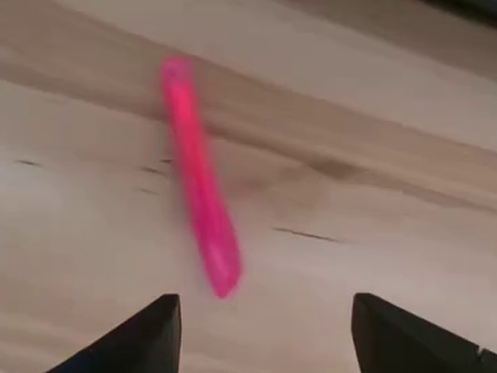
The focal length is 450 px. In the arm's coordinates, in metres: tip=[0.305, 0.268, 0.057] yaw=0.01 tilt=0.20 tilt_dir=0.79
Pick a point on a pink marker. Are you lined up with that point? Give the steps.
Pink marker: at (209, 217)
Spot straight below the gripper: (232, 254)
Offset right in the image ~ -0.010 m
Offset up in the image ~ 0.016 m
Image right, in the arm's axes = (cos(yaw), sin(yaw)) = (cos(0.01), sin(0.01)) = (1.000, 0.010)
Image up, in the arm's axes = (-sin(yaw), cos(yaw)) = (-0.010, 1.000)
Move = offset right * image right + offset up * image up = -0.010 * (1.000, 0.010) + 0.016 * (-0.010, 1.000) = (-0.010, 0.016) m
Target = tip + move = (0.305, 0.268) + (-0.010, 0.016) = (0.295, 0.284) m
Distance to move = sqrt((-0.010)**2 + 0.016**2) = 0.019 m
Lined up (within 0.02 m)? 0.019 < 0.02, so yes
